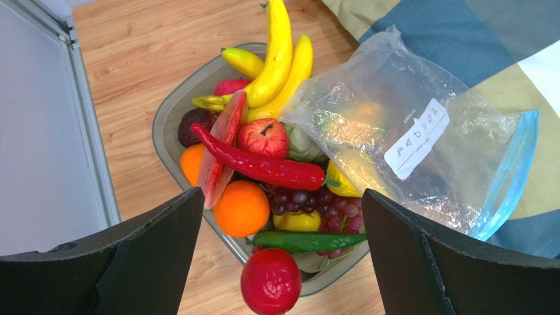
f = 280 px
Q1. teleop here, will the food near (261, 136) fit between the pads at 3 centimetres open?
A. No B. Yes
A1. A.

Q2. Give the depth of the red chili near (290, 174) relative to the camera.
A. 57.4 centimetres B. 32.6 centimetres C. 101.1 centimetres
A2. B.

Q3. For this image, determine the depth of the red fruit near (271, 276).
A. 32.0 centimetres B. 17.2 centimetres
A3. A.

